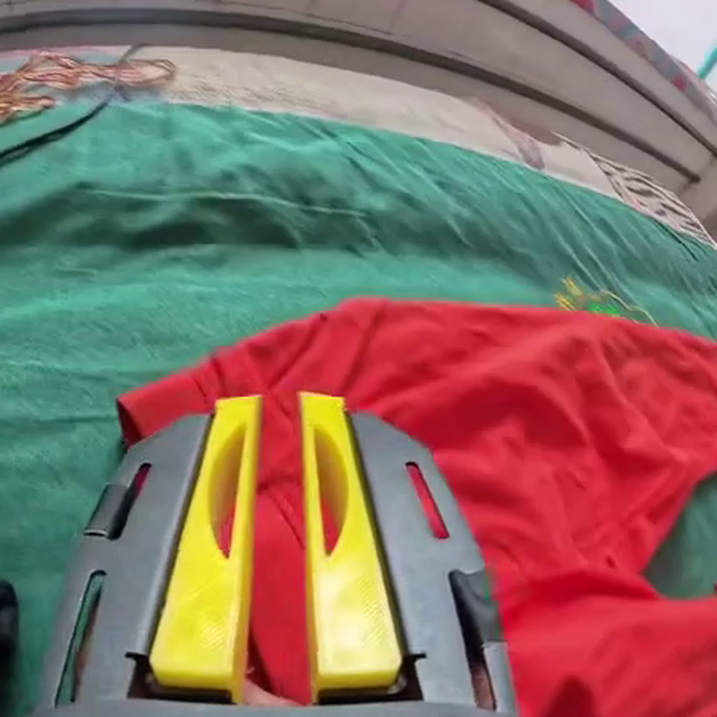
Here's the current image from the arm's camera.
Please report the distance between the lens and the green bedspread near <185, 220>. In inches, please. Number only. If something is missing from the image, reply N/A.
17.0
